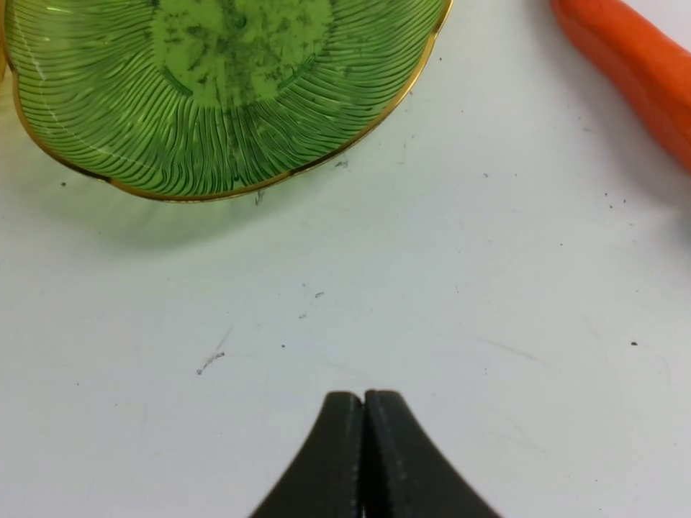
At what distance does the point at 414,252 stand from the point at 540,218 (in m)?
0.062

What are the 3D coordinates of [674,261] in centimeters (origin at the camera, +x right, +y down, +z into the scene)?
(14.7, 0.1, 29.5)

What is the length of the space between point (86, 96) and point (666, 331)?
32.1 cm

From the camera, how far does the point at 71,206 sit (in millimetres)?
366

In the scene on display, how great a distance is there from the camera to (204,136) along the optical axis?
0.358 metres

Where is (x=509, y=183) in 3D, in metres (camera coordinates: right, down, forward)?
(0.080, -0.037, 0.320)

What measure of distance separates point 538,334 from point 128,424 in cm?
20.3

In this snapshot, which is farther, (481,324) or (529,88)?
(529,88)

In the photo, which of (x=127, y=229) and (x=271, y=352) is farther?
(x=127, y=229)

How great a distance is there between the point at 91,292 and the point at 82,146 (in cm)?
7.7

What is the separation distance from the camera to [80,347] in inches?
13.40

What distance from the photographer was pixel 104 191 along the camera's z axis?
14.35 inches

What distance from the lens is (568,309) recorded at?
298mm

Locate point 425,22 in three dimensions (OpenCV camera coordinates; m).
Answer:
(0.039, -0.117, 0.325)

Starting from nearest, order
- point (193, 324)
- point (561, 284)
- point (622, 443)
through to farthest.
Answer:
1. point (622, 443)
2. point (561, 284)
3. point (193, 324)

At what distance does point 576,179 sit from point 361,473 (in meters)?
0.254

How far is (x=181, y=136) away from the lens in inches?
14.20

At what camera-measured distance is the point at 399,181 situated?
13.05 inches

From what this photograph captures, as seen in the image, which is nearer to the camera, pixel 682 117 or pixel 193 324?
pixel 682 117

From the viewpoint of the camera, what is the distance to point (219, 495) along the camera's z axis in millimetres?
305

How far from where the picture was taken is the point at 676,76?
0.934ft

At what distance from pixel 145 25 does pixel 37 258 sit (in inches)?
5.89

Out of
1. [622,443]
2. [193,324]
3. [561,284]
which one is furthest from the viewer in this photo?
[193,324]
